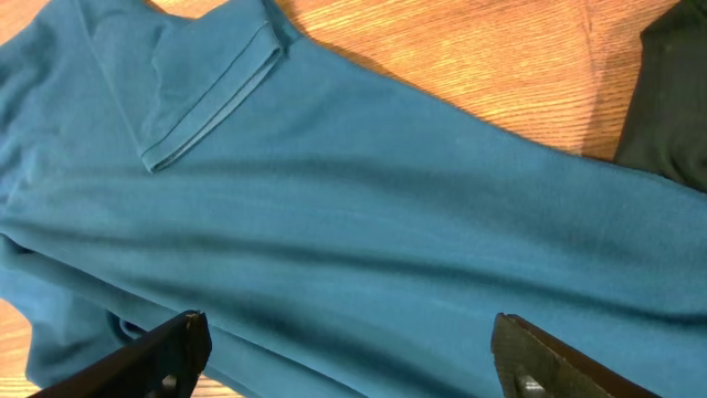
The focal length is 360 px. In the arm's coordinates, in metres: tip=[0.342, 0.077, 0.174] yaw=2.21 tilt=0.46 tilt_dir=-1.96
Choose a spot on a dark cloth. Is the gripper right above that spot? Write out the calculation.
Dark cloth: at (661, 149)
Going straight down, the gripper lands at: (410, 238)
Error right in the image ≈ 0.144 m
Error up in the image ≈ 0.058 m
Image right, in the arm's axes = (cos(yaw), sin(yaw)) = (cos(2.21), sin(2.21)) = (-0.597, 0.803)
Image up, in the arm's axes = (-sin(yaw), cos(yaw)) = (-0.803, -0.597)
Move = error right × image right + error up × image up = 0.144 × (-0.597, 0.803) + 0.058 × (-0.803, -0.597) = (-0.133, 0.081) m
Goal = tip + move = (0.342, 0.077) + (-0.133, 0.081) = (0.209, 0.158) m
Length of the move = √((-0.133)² + 0.081²) = 0.156 m
Lined up (within 0.02 m)? 0.156 ≥ 0.02, so no
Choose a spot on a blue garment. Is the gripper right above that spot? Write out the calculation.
Blue garment: at (246, 184)
Going straight down, the gripper lands at: (410, 238)
Error right in the image ≈ -0.136 m
Error up in the image ≈ 0.039 m
Image right, in the arm's axes = (cos(yaw), sin(yaw)) = (cos(2.21), sin(2.21)) = (-0.597, 0.803)
Image up, in the arm's axes = (-sin(yaw), cos(yaw)) = (-0.803, -0.597)
Move = error right × image right + error up × image up = -0.136 × (-0.597, 0.803) + 0.039 × (-0.803, -0.597) = (0.050, -0.132) m
Goal = tip + move = (0.342, 0.077) + (0.050, -0.132) = (0.392, -0.055) m
Length of the move = √(0.050² + (-0.132)²) = 0.141 m
Lined up (within 0.02 m)? 0.141 ≥ 0.02, so no
